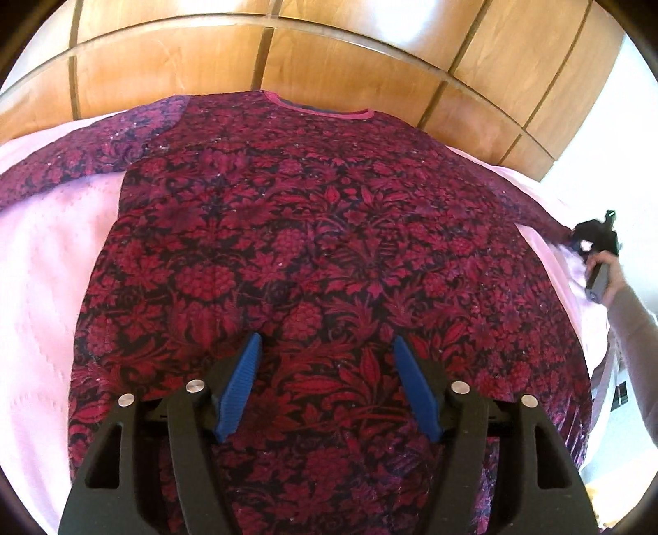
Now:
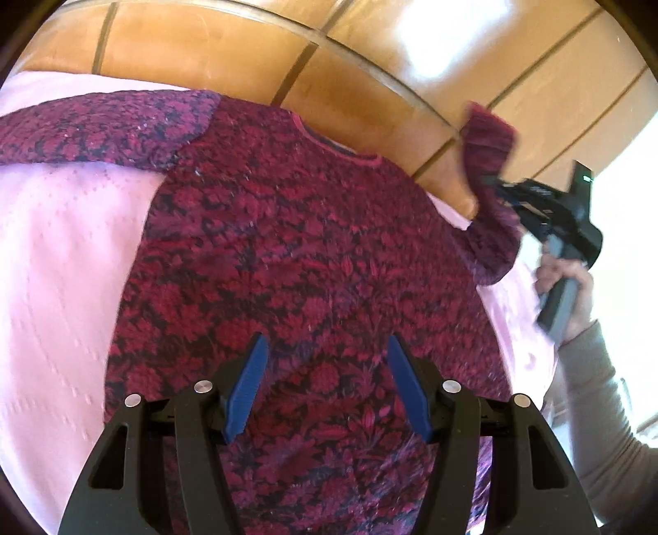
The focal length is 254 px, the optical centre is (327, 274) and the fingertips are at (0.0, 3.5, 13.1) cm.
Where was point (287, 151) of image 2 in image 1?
[261, 120]
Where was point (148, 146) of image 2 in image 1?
[121, 148]
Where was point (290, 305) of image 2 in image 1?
[259, 243]
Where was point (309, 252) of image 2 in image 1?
[284, 189]
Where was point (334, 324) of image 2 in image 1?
[316, 258]
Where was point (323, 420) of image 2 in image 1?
[301, 371]
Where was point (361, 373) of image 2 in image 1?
[354, 308]
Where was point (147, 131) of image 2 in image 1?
[119, 137]
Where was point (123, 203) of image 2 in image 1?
[105, 201]
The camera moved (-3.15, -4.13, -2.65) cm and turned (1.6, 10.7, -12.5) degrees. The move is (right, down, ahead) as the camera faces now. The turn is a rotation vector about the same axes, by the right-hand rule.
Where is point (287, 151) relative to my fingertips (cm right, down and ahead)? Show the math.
Same point in image 1: (261, 120)
Lens distortion: too large to triangulate
Depth by eye ≈ 23.5 cm
Right of the camera ≈ -4.1 cm
Down from the camera ≈ -12.4 cm
From the fingertips = (right, down, depth) - fingertips = (-4.1, -12.4, 23.5) - (0.0, 3.5, 13.1) = (-4.1, -15.9, 10.4) cm
Between the fingers? no
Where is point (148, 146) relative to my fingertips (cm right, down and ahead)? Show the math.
Same point in image 1: (121, 148)
Lens distortion: too large to triangulate
Depth by eye ≈ 13.6 cm
Right of the camera ≈ -13.3 cm
Down from the camera ≈ -9.5 cm
From the fingertips = (right, down, depth) - fingertips = (-13.3, -9.5, 13.6) - (0.0, 3.5, 13.1) = (-13.3, -13.0, 0.5) cm
Between the fingers? no
